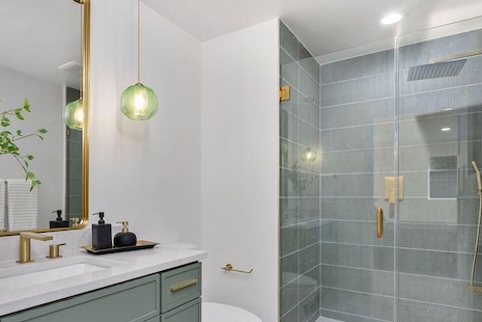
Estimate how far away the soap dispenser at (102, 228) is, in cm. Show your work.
Edges: (101, 211), (101, 250)
Real span ≈ 20.4 cm
Apparent span = 250 − 211 = 39 px
Focal length ≈ 330 px
Depth = focal length × real span ÷ apparent span = 330 × 20.4 ÷ 39 = 172.6 cm
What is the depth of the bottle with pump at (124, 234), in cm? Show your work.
Edges: (125, 221), (124, 248)
Real span ≈ 14.9 cm
Apparent span = √((125 − 124)² + (248 − 221)²) = 27 px
Depth = focal length × real span ÷ apparent span = 330 × 14.9 ÷ 27 = 182.1 cm
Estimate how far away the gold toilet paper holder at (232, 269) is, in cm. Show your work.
Edges: (222, 267), (253, 271)
Real span ≈ 25.0 cm
Apparent span = √((253 − 222)² + (271 − 267)²) = 31 px
Depth = focal length × real span ÷ apparent span = 330 × 25.0 ÷ 31 = 266.1 cm
